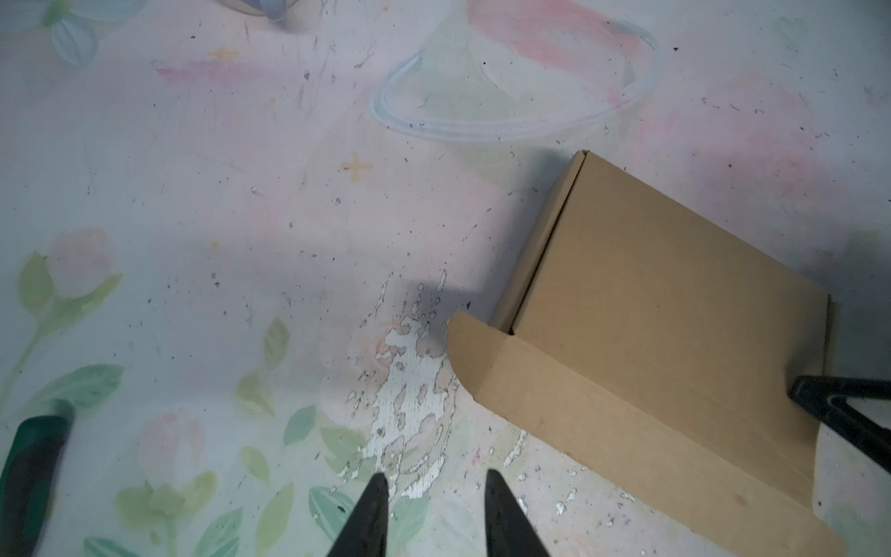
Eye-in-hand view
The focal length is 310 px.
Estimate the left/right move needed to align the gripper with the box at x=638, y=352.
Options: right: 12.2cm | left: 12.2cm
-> right: 12.2cm
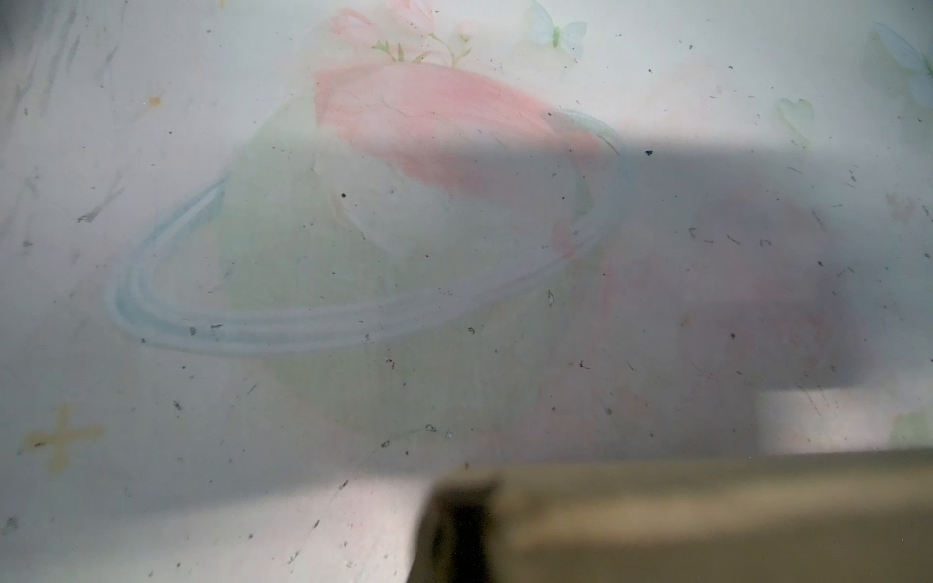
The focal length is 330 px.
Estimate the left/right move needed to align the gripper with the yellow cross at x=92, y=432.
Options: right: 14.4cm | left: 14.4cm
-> left: 14.4cm
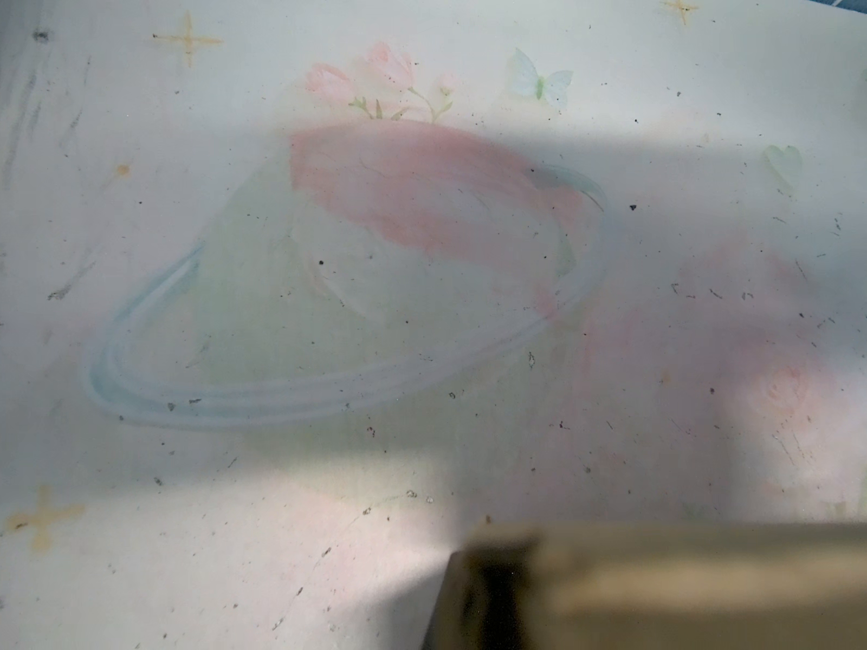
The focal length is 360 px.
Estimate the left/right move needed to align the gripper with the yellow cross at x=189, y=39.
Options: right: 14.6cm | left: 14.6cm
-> left: 14.6cm
